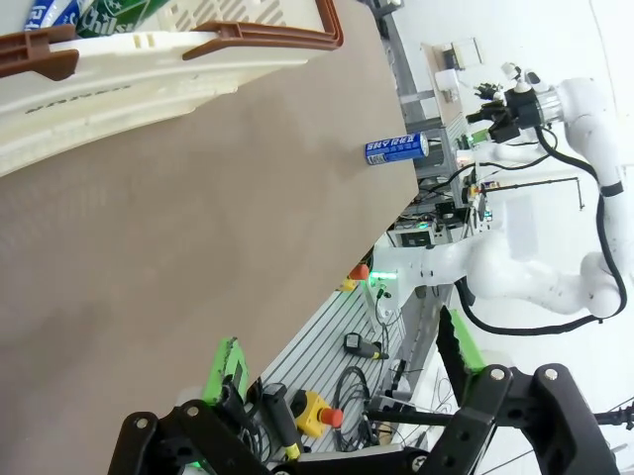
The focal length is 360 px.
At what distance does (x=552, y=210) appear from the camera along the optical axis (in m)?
2.72

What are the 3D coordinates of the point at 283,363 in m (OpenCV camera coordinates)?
(-0.071, 0.247, 0.710)

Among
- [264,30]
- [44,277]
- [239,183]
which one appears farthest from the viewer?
[239,183]

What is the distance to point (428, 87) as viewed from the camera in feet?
11.81

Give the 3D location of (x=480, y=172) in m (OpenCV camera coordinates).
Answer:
(1.429, -0.622, 2.902)

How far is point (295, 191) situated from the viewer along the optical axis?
0.55 metres

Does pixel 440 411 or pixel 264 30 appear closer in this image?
pixel 264 30

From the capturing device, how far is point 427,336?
370.0 cm

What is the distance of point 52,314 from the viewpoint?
0.24 metres

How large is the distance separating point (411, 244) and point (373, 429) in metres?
2.25

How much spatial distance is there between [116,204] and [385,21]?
4.16 m

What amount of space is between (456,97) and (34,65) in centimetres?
289.1

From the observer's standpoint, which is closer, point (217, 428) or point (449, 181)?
point (217, 428)

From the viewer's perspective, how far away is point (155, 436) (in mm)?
91

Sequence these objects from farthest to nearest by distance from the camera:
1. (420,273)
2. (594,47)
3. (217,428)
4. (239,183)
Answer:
(594,47)
(420,273)
(239,183)
(217,428)

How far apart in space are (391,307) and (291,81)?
70.9 centimetres

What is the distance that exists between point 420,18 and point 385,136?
332.4cm

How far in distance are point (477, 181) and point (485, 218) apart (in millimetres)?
316

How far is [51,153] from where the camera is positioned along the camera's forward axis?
0.780ft

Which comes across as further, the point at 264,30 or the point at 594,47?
the point at 594,47

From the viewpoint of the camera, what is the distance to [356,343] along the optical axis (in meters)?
0.89

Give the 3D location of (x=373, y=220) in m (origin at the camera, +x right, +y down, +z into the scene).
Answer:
(0.121, -0.051, 0.774)

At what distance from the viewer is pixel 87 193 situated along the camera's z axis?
27.6 centimetres
